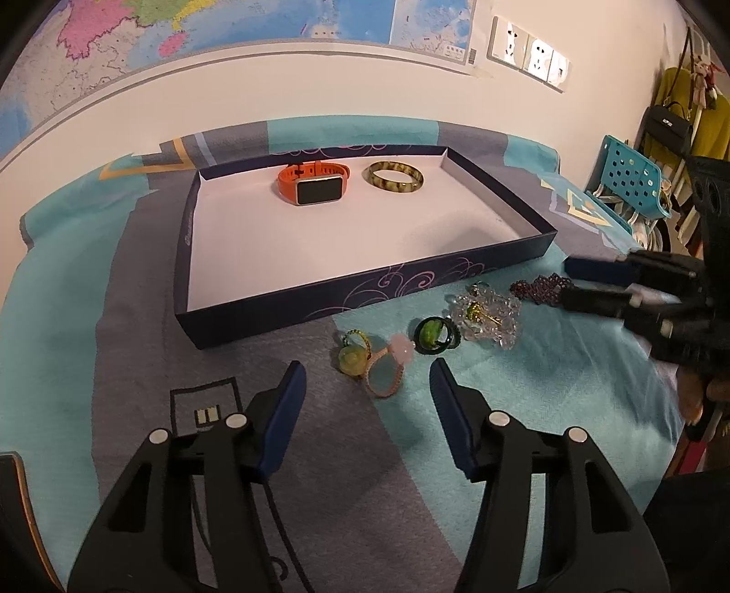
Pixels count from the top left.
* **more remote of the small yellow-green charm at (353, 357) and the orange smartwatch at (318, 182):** the orange smartwatch
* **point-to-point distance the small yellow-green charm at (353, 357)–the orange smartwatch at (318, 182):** 16 centimeters
